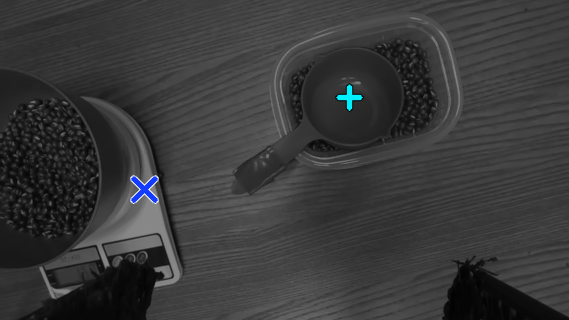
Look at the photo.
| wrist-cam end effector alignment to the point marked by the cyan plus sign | Right by 44 millimeters, then up by 6 millimeters. |
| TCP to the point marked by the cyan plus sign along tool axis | 238 millimeters. |
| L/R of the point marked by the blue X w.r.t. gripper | Left. |
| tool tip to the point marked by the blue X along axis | 216 millimeters. |
